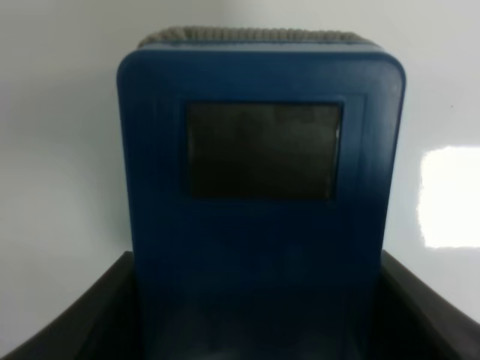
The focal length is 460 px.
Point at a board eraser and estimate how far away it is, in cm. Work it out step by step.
Position in the image: (259, 195)
Endpoints: (128, 193), (388, 193)
Span in the image = 388 - 128 = 260 px
Actual span ≈ 5.3 cm
Depth = focal length · actual span / span in the image = 460 · 5.3 / 260 = 9.4 cm
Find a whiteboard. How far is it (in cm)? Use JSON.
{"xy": [61, 112], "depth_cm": 17.8}
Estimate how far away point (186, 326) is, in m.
0.10
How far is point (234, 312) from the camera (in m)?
0.10
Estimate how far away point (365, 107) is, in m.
0.09
